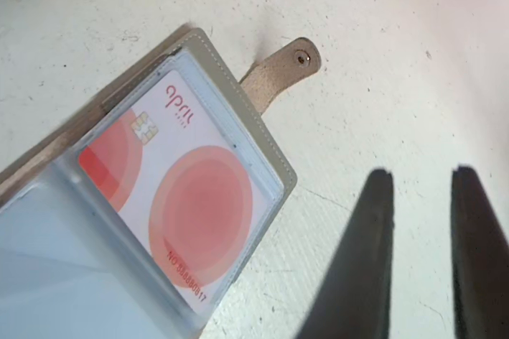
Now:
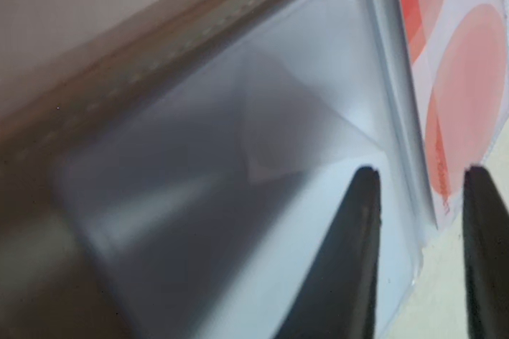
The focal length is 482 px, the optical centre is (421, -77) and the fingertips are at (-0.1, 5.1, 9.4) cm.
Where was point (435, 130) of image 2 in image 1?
[164, 245]
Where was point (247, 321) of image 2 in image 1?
out of view
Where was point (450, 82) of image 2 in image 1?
[172, 209]
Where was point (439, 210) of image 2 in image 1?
[192, 299]
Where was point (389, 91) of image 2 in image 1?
[109, 232]
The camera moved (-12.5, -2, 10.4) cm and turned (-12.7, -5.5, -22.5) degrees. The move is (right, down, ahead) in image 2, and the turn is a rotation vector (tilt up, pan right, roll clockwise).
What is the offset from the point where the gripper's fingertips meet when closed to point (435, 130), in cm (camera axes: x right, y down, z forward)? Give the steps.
Match in image 1: (164, 245)
Lens distortion: small
With the camera's turn undone = (164, 245) rotated by (12.7, 5.5, 22.5) degrees = (170, 6)
Shift in x = 170 − 435 = -265 px
Pixels from centre = 170 − 421 = -251 px
Depth = (focal length × move right − pixels from centre × move ahead) / shift = (482 × (-12.5) − (-251) × 10.4) / (-265) = (-6025 − (-2610.4)) / (-265) = -3414.6 / (-265) = 12.9 cm
Right of the camera ≈ 0.4 cm
Down from the camera ≈ 5.2 cm
From the fingertips = (right, down, depth) − fingertips = (0.4, 5.2, 12.9) − (-0.1, 5.1, 9.4) = (0.5, 0.1, 3.5) cm
Between the fingers? no
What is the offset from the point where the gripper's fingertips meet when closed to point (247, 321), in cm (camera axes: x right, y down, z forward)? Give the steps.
Match in image 1: out of view, so can't triangulate
Depth ≈ 9.2 cm
Right of the camera ≈ -3.3 cm
Down from the camera ≈ 7.1 cm
From the fingertips = (right, down, depth) − fingertips = (-3.3, 7.1, 9.2) − (-0.1, 5.1, 9.4) = (-3.2, 2.0, -0.2) cm
Between the fingers? maybe
